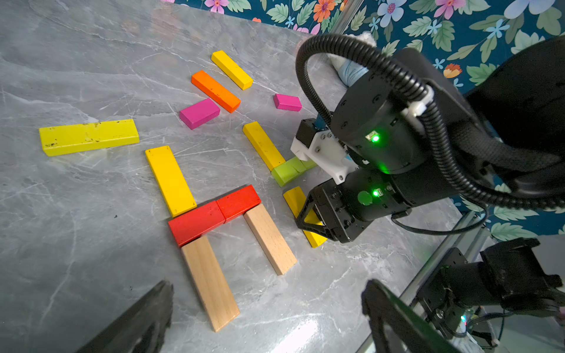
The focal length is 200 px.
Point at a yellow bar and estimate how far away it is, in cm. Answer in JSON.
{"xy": [67, 138], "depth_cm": 22.4}
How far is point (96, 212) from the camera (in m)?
0.21
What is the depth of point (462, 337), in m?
0.33
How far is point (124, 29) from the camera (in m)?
0.35
